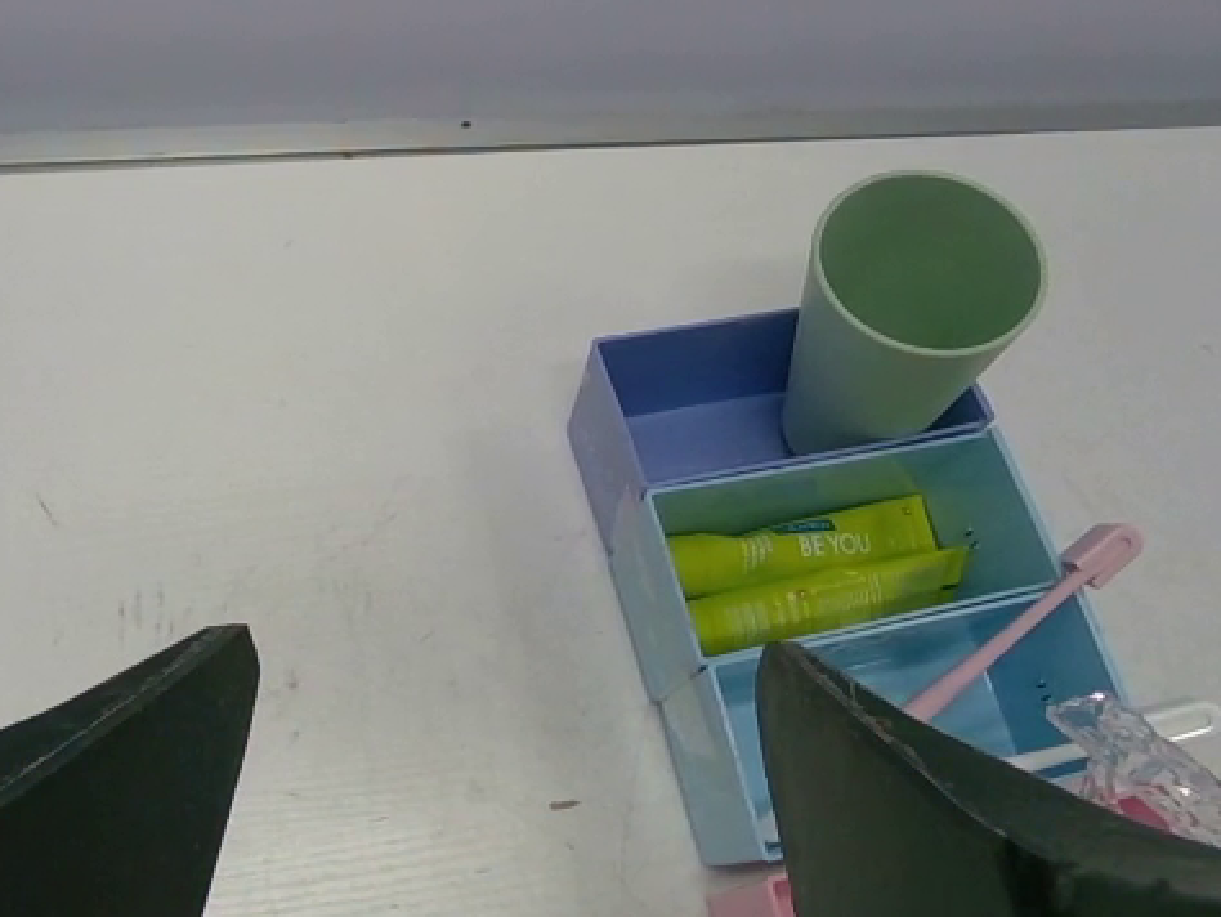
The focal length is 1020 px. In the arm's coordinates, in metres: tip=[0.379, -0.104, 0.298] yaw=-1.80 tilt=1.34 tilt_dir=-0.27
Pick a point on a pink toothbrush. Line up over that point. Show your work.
Pink toothbrush: at (1111, 544)
Going straight down, the gripper lands at: (410, 894)
Error right in the picture: about 0.269 m
Error up in the picture: about 0.129 m
Picture right, in the arm's axes = (cos(yaw), sin(yaw)) = (cos(-1.80), sin(-1.80)) = (-0.227, -0.974)
Picture up, in the arm's axes = (-sin(yaw), cos(yaw)) = (0.974, -0.227)
Move = error right * picture right + error up * picture up = 0.269 * (-0.227, -0.974) + 0.129 * (0.974, -0.227) = (0.065, -0.291) m
Target = tip + move = (0.379, -0.104) + (0.065, -0.291) = (0.444, -0.395) m
Length of the move = sqrt(0.065^2 + (-0.291)^2) = 0.298 m
Already lined up (within 0.02 m)? 0.298 >= 0.02, so no
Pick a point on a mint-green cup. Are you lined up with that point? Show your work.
Mint-green cup: at (928, 266)
Going straight down, the gripper lands at: (410, 894)
Error right in the picture: about 0.197 m
Error up in the picture: about 0.243 m
Picture right, in the arm's axes = (cos(yaw), sin(yaw)) = (cos(-1.80), sin(-1.80)) = (-0.227, -0.974)
Picture up, in the arm's axes = (-sin(yaw), cos(yaw)) = (0.974, -0.227)
Move = error right * picture right + error up * picture up = 0.197 * (-0.227, -0.974) + 0.243 * (0.974, -0.227) = (0.192, -0.247) m
Target = tip + move = (0.379, -0.104) + (0.192, -0.247) = (0.571, -0.351) m
Length of the move = sqrt(0.192^2 + (-0.247)^2) = 0.313 m
Lined up (within 0.02 m)? 0.313 >= 0.02, so no
